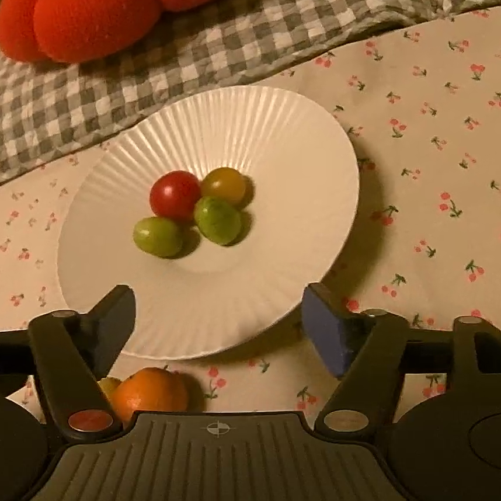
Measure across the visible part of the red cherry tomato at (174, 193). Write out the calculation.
True size ~ 3.4 cm
Edges: (169, 218), (180, 170)
Size in the image = sqrt((180 - 169)**2 + (218 - 170)**2) = 49 px
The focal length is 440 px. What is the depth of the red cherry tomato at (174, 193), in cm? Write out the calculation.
Distance = focal length * true size / size in the image = 440 * 3.4 / 49 = 30.5 cm
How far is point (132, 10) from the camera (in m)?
0.363
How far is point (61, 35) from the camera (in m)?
0.371
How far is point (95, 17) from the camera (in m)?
0.359
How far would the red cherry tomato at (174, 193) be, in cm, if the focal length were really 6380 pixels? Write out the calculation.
Distance = focal length * true size / size in the image = 6380 * 3.4 / 49 = 442.7 cm
